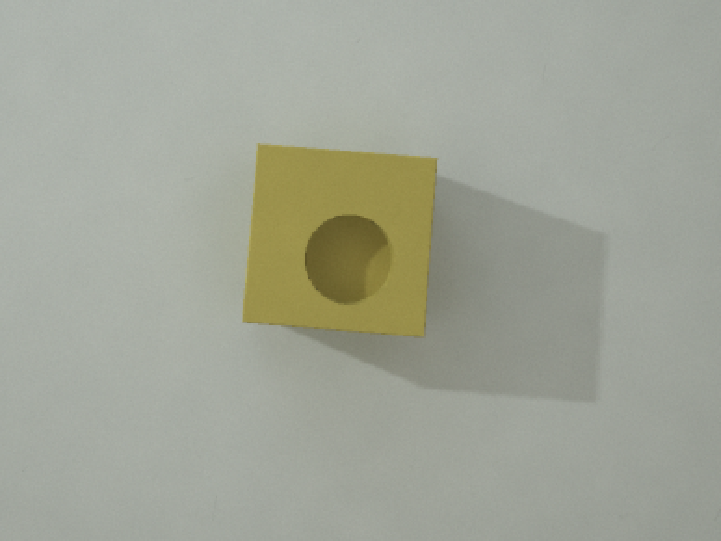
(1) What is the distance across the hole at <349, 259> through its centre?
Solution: 3 centimetres
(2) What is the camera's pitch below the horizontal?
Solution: 86°
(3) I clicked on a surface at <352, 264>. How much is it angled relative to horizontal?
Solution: 0°
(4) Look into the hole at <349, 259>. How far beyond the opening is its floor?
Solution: 1 centimetre
